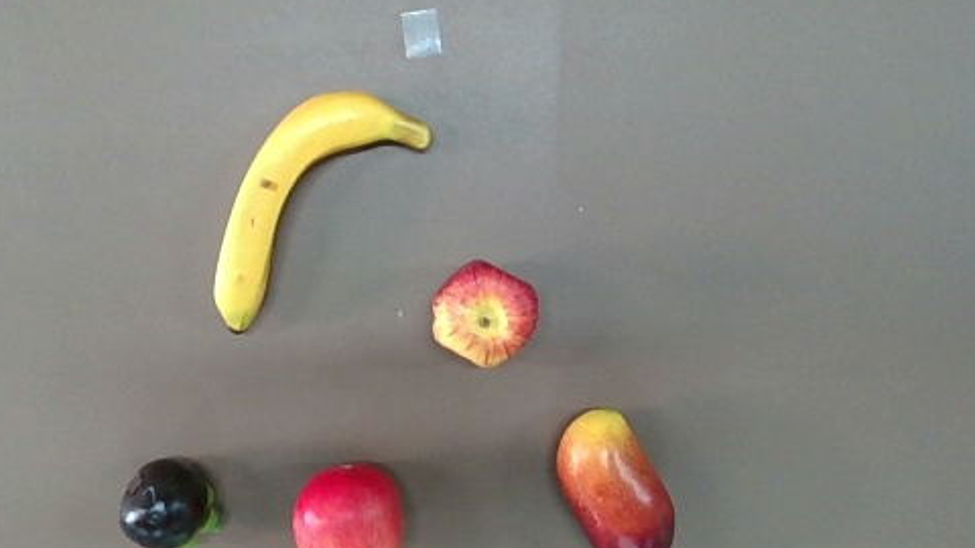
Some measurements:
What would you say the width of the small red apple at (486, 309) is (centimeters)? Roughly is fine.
About 6 cm.
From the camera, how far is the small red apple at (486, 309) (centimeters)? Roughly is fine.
Maybe 49 cm.
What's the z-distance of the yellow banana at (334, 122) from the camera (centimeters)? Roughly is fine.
It's 50 cm away.
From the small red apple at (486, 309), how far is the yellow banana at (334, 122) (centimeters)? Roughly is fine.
It comes to 15 cm.
